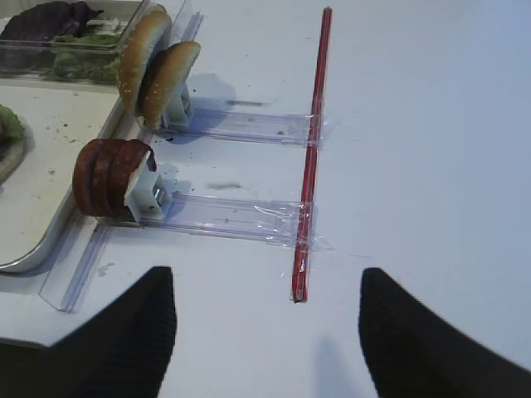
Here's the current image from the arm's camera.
how far ahead of the gripper tips is the red strip along its axis
Round it.
Answer:
15 cm
Follow the gripper's pointing line: does it get within 5 cm of the red strip? (Y/N)
Answer:
N
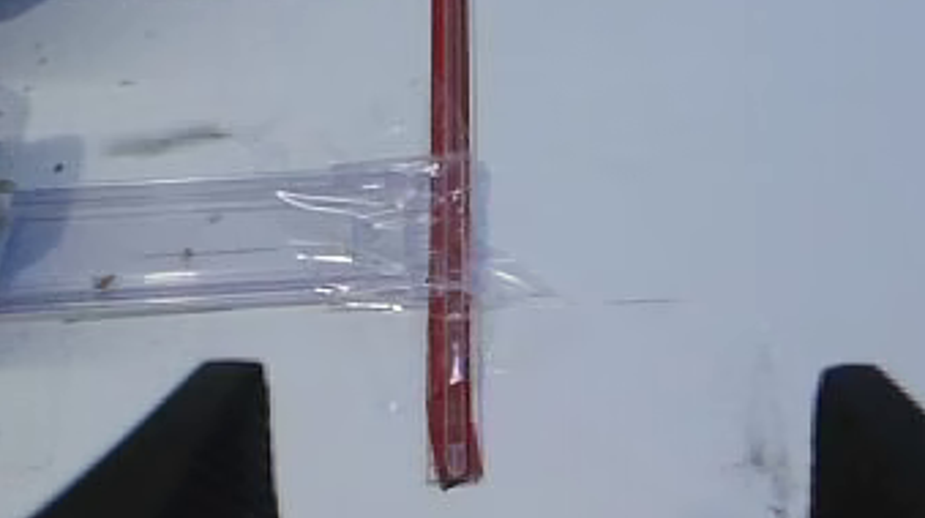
how far ahead of the gripper tips is the red strip along its axis
Round it.
Answer:
15 cm
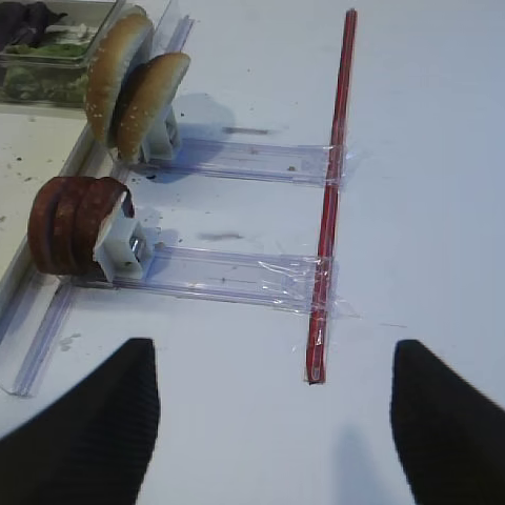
how far ahead of the gripper tips is the red strip along its axis
Round it.
Answer:
16 cm
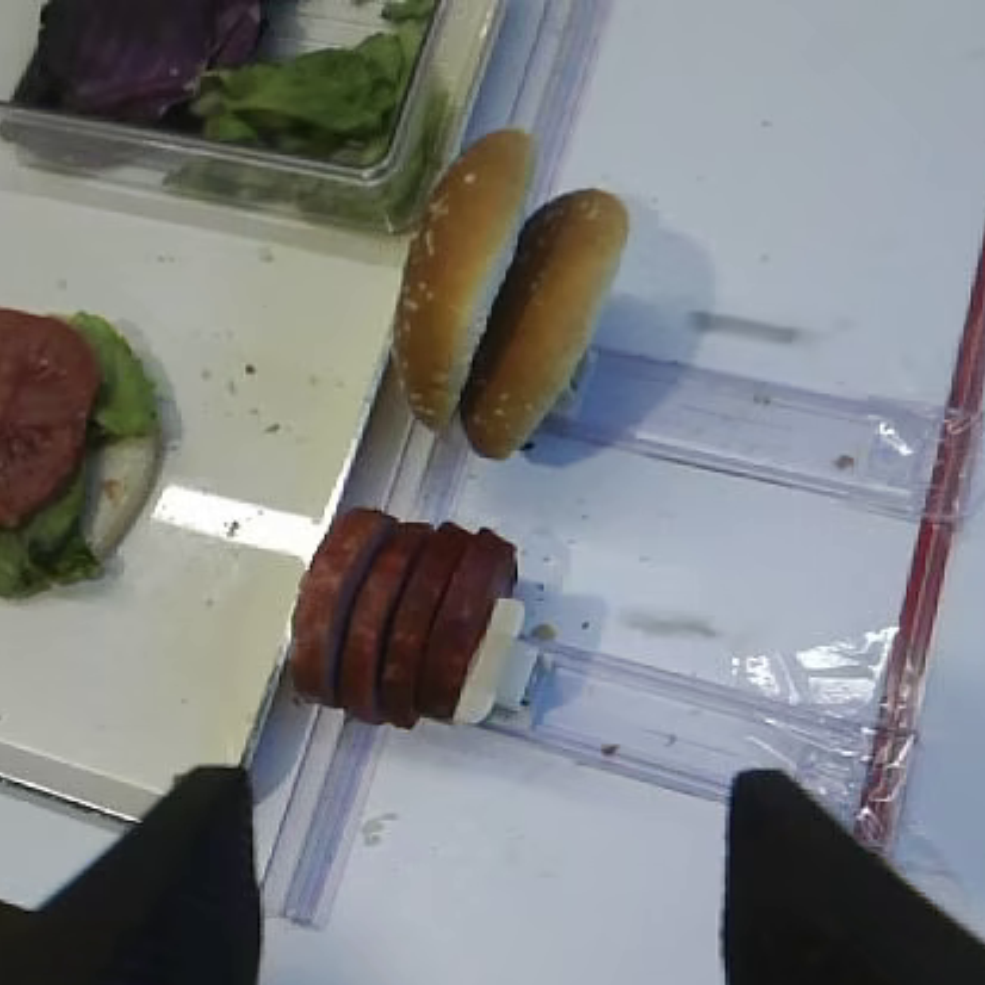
how far ahead of the gripper tips is the red strip along its axis
Round it.
Answer:
29 cm
